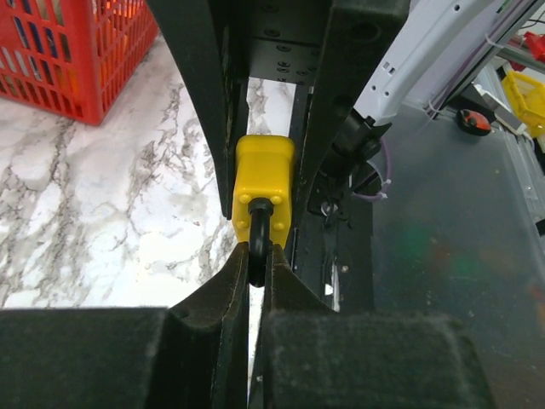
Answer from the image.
Determine whether the point at (246, 22) is positioned farther from the camera than the point at (82, 88). Answer yes or no.

no

Taking the point at (280, 79) as the reference, how far behind it is the point at (466, 233) in depth? Reply in plain English.

With the point at (280, 79) set to zero depth, the point at (466, 233) sits at 427 millimeters.

What's the 3D distance the point at (280, 79) to the point at (223, 206)? Reply in plain English.

The real-world distance between the point at (280, 79) and the point at (223, 206) is approximately 75 millimeters.

Say which is nearer to the lens: the point at (396, 201) or the point at (223, 206). Reply in plain English.

Depth-wise, of the point at (396, 201) and the point at (223, 206), the nearer is the point at (223, 206).

What is the distance between the camera and the point at (34, 136)? Reply in plain English.

Relative to the camera, the point at (34, 136) sits at a depth of 450 millimeters.

Estimate the real-world distance between the point at (396, 201) and the point at (82, 88). Reply in plain English.

The real-world distance between the point at (396, 201) and the point at (82, 88) is approximately 510 millimeters.

